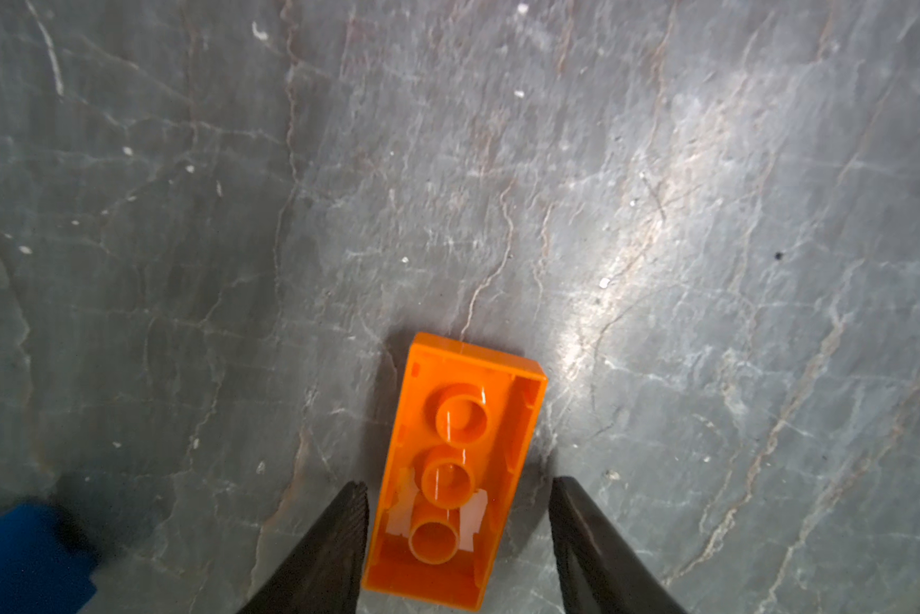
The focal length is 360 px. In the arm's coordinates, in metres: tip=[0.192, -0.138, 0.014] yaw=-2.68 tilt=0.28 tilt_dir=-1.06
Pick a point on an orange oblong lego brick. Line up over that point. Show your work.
Orange oblong lego brick: at (455, 468)
Where the gripper would land: (460, 504)
Error right in the picture ≈ -0.001 m
Error up in the picture ≈ 0.014 m
Picture right, in the arm's axes = (cos(yaw), sin(yaw)) = (cos(-2.68), sin(-2.68)) = (-0.895, -0.445)
Picture up, in the arm's axes = (-sin(yaw), cos(yaw)) = (0.445, -0.895)
Move = error right × picture right + error up × picture up = -0.001 × (-0.895, -0.445) + 0.014 × (0.445, -0.895) = (0.007, -0.012) m
Goal = tip + move = (0.192, -0.138) + (0.007, -0.012) = (0.199, -0.150) m
Distance to move = √(0.007² + (-0.012)²) = 0.014 m
Already lined up (within 0.02 m)? 0.014 < 0.02, so yes
